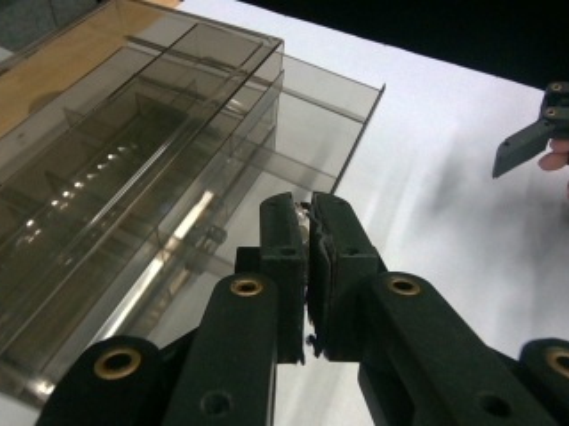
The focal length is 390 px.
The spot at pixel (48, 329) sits 14 centimetres from the camera.
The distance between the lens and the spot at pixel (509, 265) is 29 centimetres.
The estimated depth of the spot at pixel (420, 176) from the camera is 33 centimetres.
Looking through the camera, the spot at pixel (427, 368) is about 6 centimetres away.
